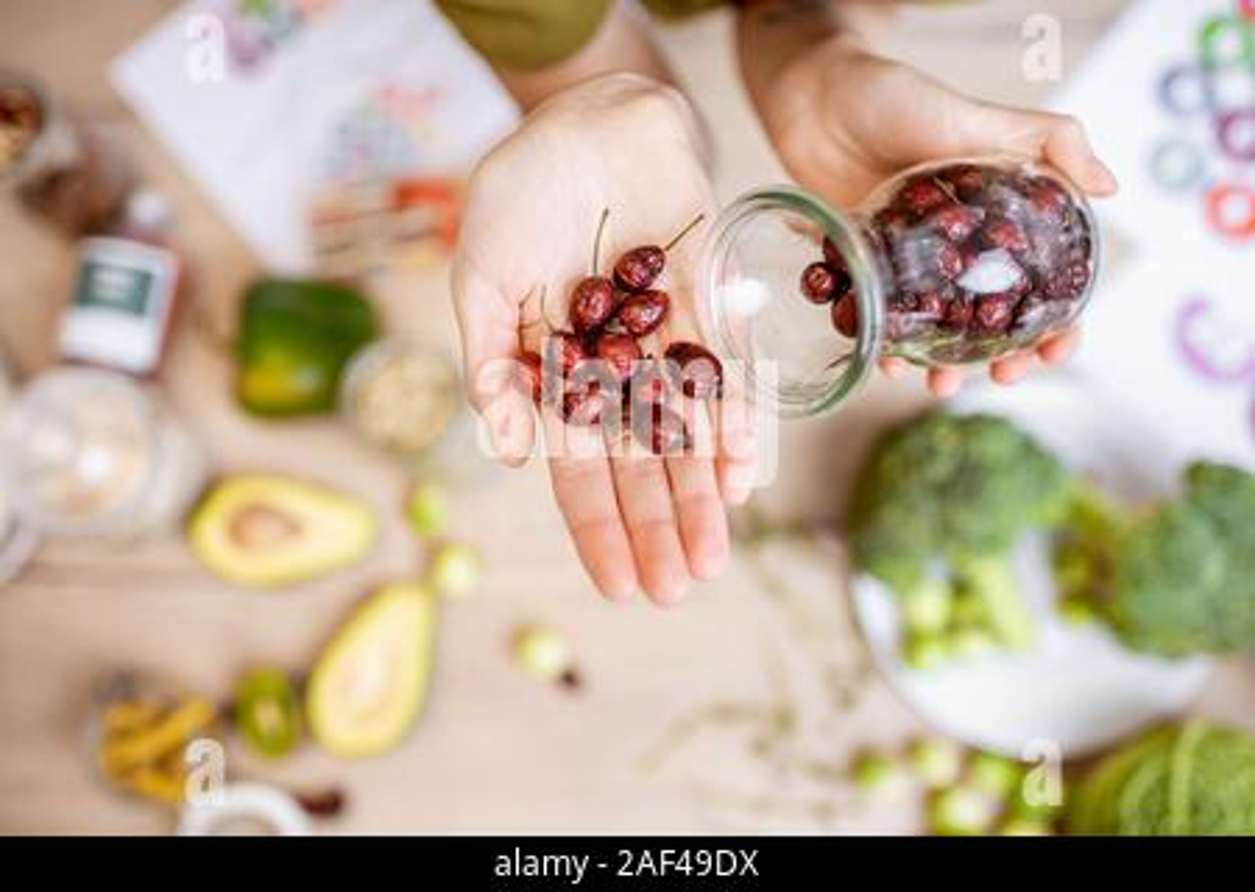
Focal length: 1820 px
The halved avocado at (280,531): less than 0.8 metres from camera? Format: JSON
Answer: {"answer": false}
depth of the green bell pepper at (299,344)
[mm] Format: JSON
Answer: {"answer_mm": 1043}
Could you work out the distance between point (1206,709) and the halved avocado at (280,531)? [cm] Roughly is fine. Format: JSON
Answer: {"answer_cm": 54}
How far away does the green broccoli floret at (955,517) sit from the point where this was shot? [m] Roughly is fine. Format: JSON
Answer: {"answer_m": 0.99}
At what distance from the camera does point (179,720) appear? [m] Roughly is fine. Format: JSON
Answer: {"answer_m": 1.04}
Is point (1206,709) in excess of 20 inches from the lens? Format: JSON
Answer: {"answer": true}
